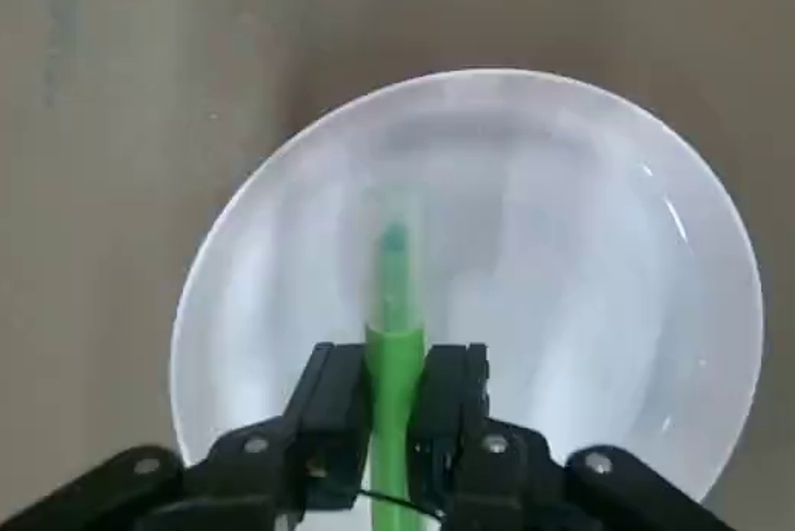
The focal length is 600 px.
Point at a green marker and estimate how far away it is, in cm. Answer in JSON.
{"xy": [395, 343], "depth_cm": 13.6}
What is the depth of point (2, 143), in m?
0.169
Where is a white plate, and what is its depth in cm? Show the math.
Location: (588, 251)
Opposite edges: (199, 254), (760, 295)
Apparent span = √((760 − 199)² + (295 − 254)²) = 562 px
Actual span ≈ 17.3 cm
Distance from the camera = focal length × actual span / apparent span = 600 × 17.3 / 562 = 18.5 cm
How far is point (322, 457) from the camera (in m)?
0.112
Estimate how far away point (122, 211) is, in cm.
17.7
